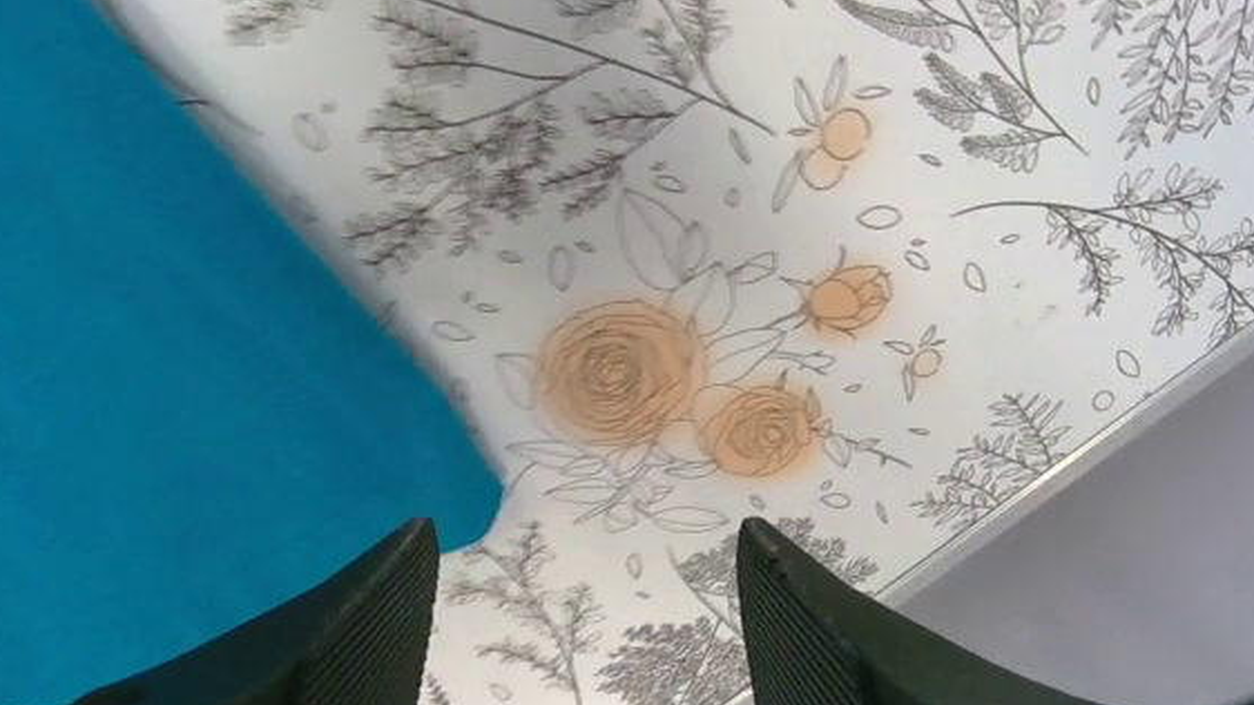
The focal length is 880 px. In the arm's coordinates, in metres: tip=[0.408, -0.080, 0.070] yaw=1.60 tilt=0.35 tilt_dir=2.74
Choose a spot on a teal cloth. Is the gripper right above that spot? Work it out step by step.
Teal cloth: pixel (148, 422)
Going straight down, the gripper lands at: (546, 363)
Error right in the picture: about -0.089 m
Error up in the picture: about -0.006 m
Picture right, in the arm's axes = (cos(yaw), sin(yaw)) = (cos(1.60), sin(1.60)) = (-0.029, 1.000)
Picture up, in the arm's axes = (-sin(yaw), cos(yaw)) = (-1.000, -0.029)
Move = error right * picture right + error up * picture up = -0.089 * (-0.029, 1.000) + (-0.006) * (-1.000, -0.029) = (0.009, -0.089) m
Target = tip + move = (0.408, -0.080) + (0.009, -0.089) = (0.417, -0.169) m
Length of the move = sqrt(0.009^2 + (-0.089)^2) = 0.089 m
Lined up (within 0.02 m)? 0.089 >= 0.02, so no
